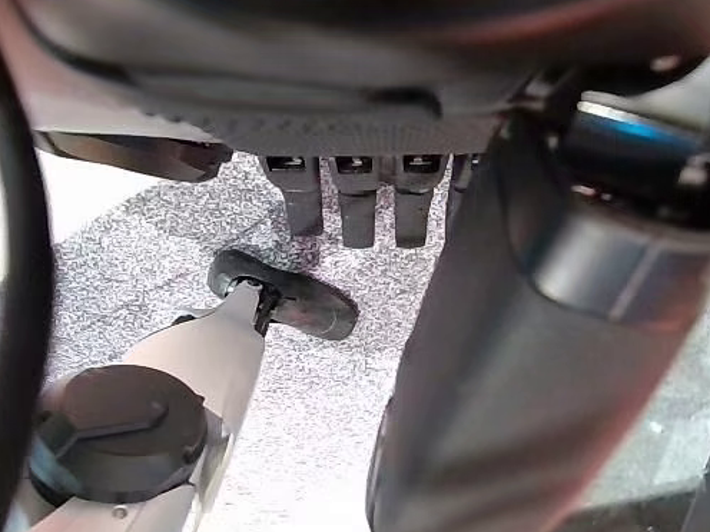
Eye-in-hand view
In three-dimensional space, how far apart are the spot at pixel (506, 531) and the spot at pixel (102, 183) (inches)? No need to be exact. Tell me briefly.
My estimate is 25 inches.
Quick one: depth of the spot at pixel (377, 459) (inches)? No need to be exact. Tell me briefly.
I'd estimate 3 inches.
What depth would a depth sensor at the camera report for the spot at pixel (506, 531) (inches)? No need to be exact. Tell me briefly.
Approximately 3 inches.
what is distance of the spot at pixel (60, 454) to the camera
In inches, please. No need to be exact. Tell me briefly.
I'd estimate 9 inches.
